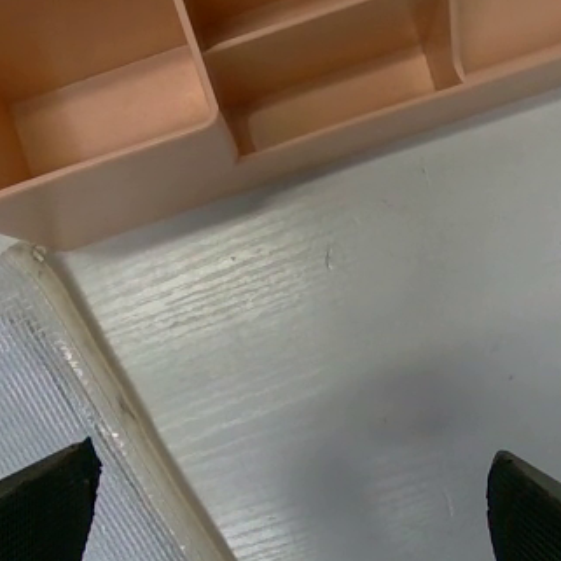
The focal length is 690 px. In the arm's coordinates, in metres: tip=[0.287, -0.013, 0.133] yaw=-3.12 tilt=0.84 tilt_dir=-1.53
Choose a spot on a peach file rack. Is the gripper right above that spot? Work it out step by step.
Peach file rack: at (83, 96)
Where the gripper would land: (309, 412)
Gap right in the picture ≈ -0.089 m
Gap up in the picture ≈ 0.122 m
Picture right, in the arm's axes = (cos(yaw), sin(yaw)) = (cos(-3.12), sin(-3.12)) = (-1.000, -0.022)
Picture up, in the arm's axes = (-sin(yaw), cos(yaw)) = (0.022, -1.000)
Move = gap right · picture right + gap up · picture up = -0.089 · (-1.000, -0.022) + 0.122 · (0.022, -1.000) = (0.092, -0.120) m
Target = tip + move = (0.287, -0.013) + (0.092, -0.120) = (0.379, -0.133) m
Length of the move = √(0.092² + (-0.120)²) = 0.151 m
Lined up (within 0.02 m)? 0.151 ≥ 0.02, so no
